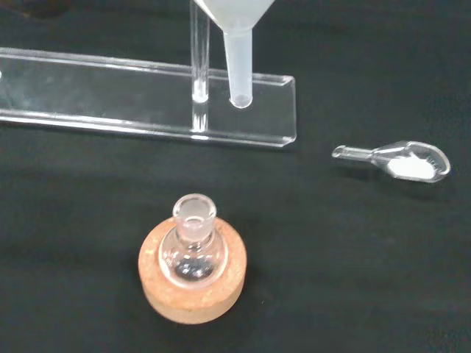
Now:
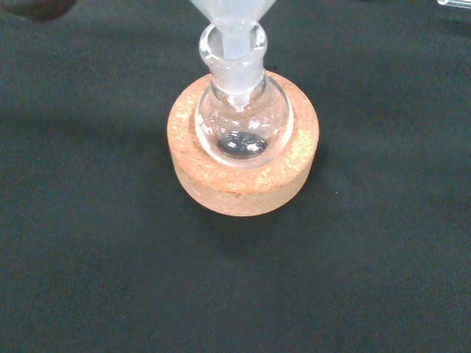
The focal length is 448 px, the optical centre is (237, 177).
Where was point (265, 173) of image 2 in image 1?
[208, 293]
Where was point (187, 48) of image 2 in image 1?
[153, 192]
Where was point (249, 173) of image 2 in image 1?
[197, 294]
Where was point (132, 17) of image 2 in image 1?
[111, 167]
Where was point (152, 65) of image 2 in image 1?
[127, 205]
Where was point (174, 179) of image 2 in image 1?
[143, 296]
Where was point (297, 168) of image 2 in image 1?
[231, 289]
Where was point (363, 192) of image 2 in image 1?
[281, 301]
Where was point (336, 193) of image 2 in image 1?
[262, 302]
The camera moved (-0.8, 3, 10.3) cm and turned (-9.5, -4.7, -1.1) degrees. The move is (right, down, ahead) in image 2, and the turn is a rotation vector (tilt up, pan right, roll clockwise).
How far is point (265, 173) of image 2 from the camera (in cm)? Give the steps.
In image 1: (208, 293)
Lens distortion: small
Without the rotation = (208, 293) rotated by (9.5, 4.7, 1.1) degrees = (244, 216)
Shift in y = 216 - 173 = 43 px
Pixels from centre = 216 - 177 = 39 px
Depth = (focal length × move down - pixels from centre × move ahead) / shift = (448 × 3 - 39 × 10.3) / 43 = (1344 - 401.7) / 43 = 942.3 / 43 = 21.9 cm
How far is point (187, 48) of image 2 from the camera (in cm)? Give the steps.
In image 1: (153, 192)
Lens distortion: small
Without the rotation = (153, 192) rotated by (9.5, 4.7, 1.1) degrees = (191, 116)
Shift in y = 116 - 48 = 68 px
Pixels from centre = 116 - 177 = -61 px
Depth = (focal length × move down - pixels from centre × move ahead) / shift = (448 × 3 - (-61) × 10.3) / 68 = (1344 - (-628.3)) / 68 = 1972.3 / 68 = 29.0 cm
